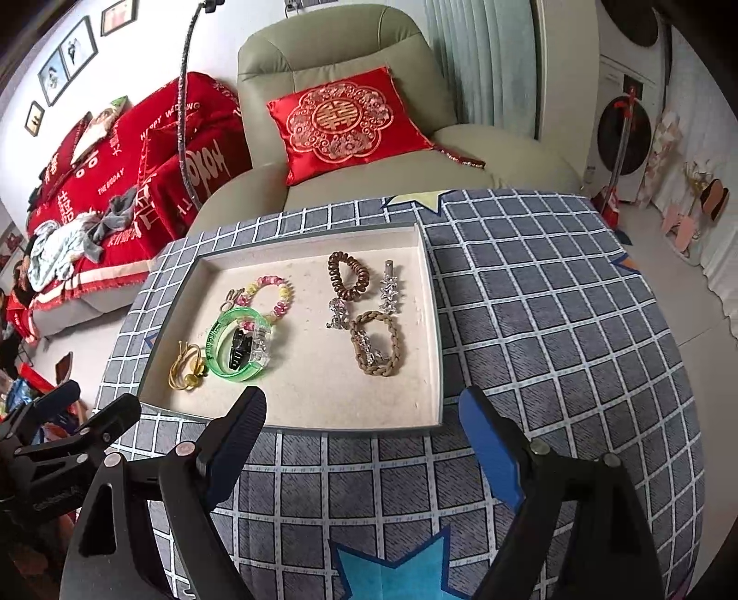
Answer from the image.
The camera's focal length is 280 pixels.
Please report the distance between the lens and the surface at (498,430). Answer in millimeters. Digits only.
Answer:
79
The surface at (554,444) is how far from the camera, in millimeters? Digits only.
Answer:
166
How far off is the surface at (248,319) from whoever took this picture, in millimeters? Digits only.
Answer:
283
